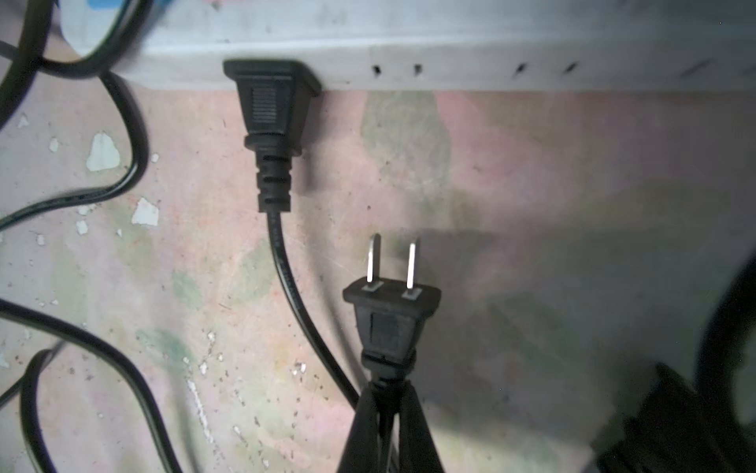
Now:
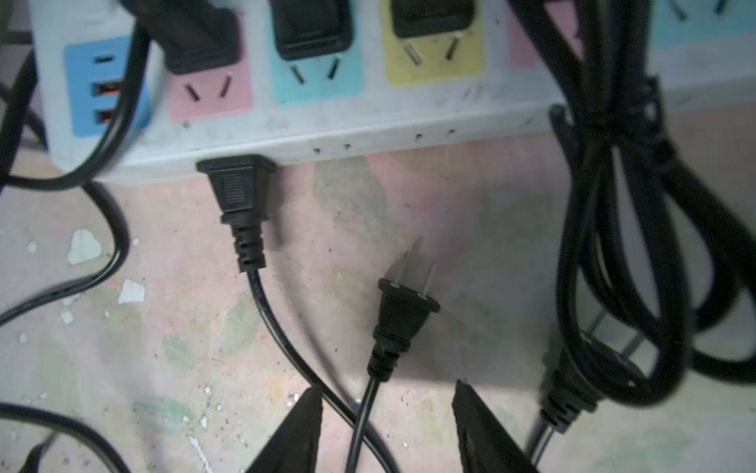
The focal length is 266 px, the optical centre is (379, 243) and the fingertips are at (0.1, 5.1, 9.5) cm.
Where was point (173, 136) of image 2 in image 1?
[200, 18]
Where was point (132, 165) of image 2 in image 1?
[152, 55]
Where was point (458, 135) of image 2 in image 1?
[577, 76]
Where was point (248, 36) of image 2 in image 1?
out of view
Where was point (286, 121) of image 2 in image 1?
[344, 14]
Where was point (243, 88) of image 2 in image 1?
out of view
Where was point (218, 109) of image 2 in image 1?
out of view
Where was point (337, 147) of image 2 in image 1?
[404, 68]
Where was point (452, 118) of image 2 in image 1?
[587, 39]
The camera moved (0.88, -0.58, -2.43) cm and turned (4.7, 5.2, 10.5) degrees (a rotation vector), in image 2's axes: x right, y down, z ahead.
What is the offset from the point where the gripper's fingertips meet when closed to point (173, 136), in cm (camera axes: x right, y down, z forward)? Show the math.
In image 1: (200, 18)
Lens distortion: small
Without the rotation = (200, 18) rotated by (-4.7, -5.2, -10.5) degrees = (137, 76)
Shift in y = 76 - 136 = -60 px
Pixels from centre = 76 - 243 = -167 px
Depth = (focal length * move down - pixels from centre * move ahead) / shift = (266 * (-0.58) - (-167) * (-2.43)) / (-60) = (-154.28 - 405.81) / (-60) = -560.09 / (-60) = 9.3 cm
Right of the camera ≈ -7.2 cm
Down from the camera ≈ -3.5 cm
From the fingertips = (right, down, depth) - fingertips = (-7.2, -3.5, 9.3) - (0.1, 5.1, 9.5) = (-7.3, -8.6, -0.2) cm
Would closing now pinch that exact spot? no
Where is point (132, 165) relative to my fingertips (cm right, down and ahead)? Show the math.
In image 1: (152, 55)
Lens distortion: small
Without the rotation = (152, 55) rotated by (-4.7, -5.2, -10.5) degrees = (89, 118)
Shift in y = 118 - 165 = -47 px
Pixels from centre = 118 - 243 = -125 px
Depth = (focal length * move down - pixels from centre * move ahead) / shift = (266 * (-0.58) - (-125) * (-2.43)) / (-47) = (-154.28 - 303.75) / (-47) = -458.03 / (-47) = 9.7 cm
Right of the camera ≈ -9.1 cm
Down from the camera ≈ -2.7 cm
From the fingertips = (right, down, depth) - fingertips = (-9.1, -2.7, 9.7) - (0.1, 5.1, 9.5) = (-9.2, -7.8, 0.2) cm
Would closing now pinch that exact spot? no
